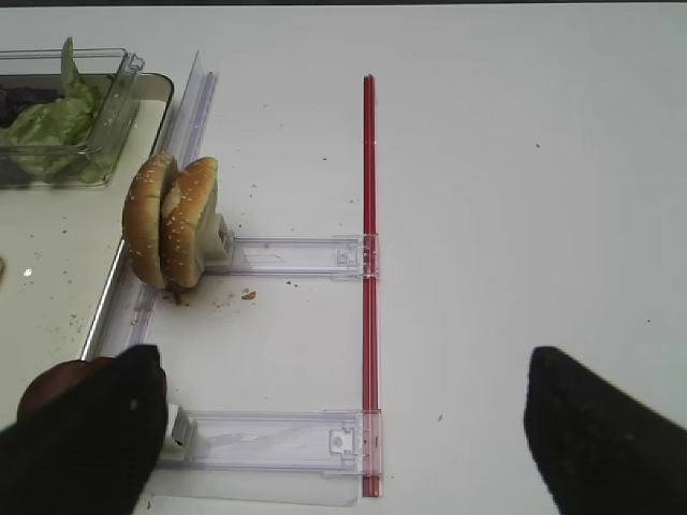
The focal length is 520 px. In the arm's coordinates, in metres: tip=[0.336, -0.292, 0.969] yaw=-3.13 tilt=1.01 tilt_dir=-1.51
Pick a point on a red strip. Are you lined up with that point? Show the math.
Red strip: at (370, 381)
Where the gripper would land if lowered vertically: below the picture
Offset right in the picture ~ 0.003 m
Offset up in the picture ~ 0.087 m
Picture right, in the arm's axes = (cos(yaw), sin(yaw)) = (cos(-3.13), sin(-3.13)) = (-1.000, -0.012)
Picture up, in the arm's axes = (-sin(yaw), cos(yaw)) = (0.012, -1.000)
Move = offset right * picture right + offset up * picture up = 0.003 * (-1.000, -0.012) + 0.087 * (0.012, -1.000) = (-0.002, -0.087) m
New position = tip + move = (0.336, -0.292) + (-0.002, -0.087) = (0.334, -0.379) m
Length of the move = sqrt((-0.002)**2 + (-0.087)**2) = 0.087 m
Lined up (within 0.02 m)? 0.087 >= 0.02, so no
